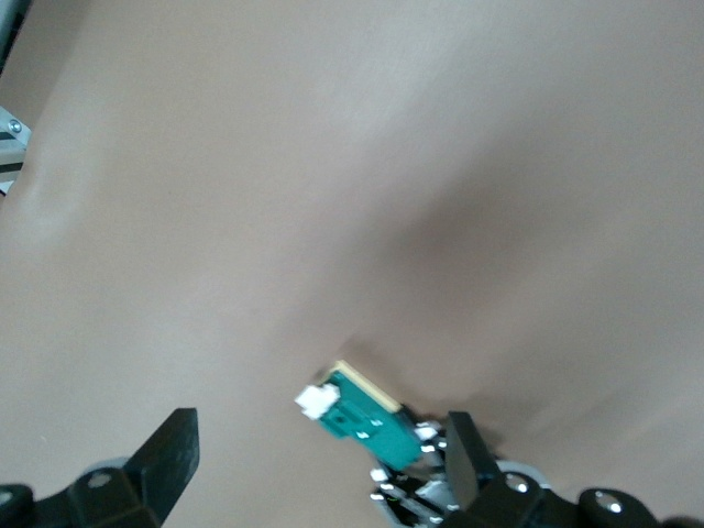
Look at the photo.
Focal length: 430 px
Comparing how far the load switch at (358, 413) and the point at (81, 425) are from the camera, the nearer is the load switch at (358, 413).
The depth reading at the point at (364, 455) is 0.458 m.
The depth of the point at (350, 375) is 0.414 m.
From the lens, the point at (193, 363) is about 0.453 m away.
